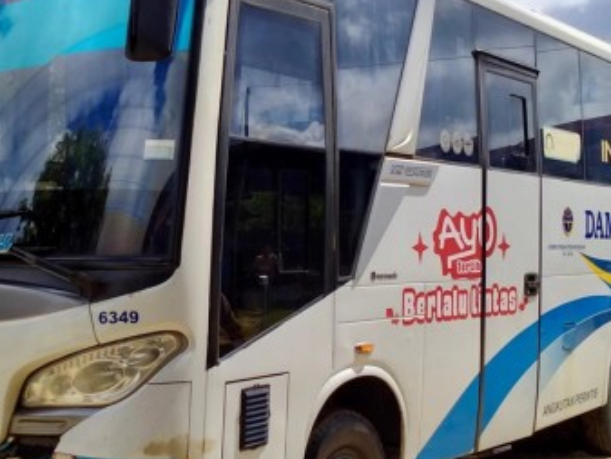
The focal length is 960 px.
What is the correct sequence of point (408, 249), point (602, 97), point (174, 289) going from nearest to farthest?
point (174, 289), point (408, 249), point (602, 97)

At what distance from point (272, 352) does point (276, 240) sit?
491mm

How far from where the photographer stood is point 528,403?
644 cm

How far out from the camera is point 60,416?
377 centimetres

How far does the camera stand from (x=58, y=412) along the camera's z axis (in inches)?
149

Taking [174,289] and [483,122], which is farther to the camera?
[483,122]

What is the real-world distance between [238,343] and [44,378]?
81 centimetres

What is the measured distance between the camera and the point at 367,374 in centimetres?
481

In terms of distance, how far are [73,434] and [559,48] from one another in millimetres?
4831

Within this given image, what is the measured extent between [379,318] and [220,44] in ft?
5.61

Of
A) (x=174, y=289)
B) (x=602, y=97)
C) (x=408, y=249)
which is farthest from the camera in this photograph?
(x=602, y=97)

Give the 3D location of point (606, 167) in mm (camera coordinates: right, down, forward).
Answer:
(2331, -484, 7695)

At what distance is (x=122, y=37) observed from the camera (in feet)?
13.2

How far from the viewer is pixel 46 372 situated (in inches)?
150

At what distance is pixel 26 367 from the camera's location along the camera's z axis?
12.5 ft

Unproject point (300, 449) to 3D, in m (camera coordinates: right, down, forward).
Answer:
(-0.03, 0.98, 4.33)

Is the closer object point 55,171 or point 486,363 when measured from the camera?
point 55,171

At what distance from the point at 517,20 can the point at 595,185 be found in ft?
5.30

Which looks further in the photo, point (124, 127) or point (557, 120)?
point (557, 120)

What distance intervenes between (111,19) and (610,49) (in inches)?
203

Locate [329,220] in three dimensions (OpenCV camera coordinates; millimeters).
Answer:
(109, -43, 4536)

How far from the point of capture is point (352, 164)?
4.75 m

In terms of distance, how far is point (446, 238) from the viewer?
5.51 m
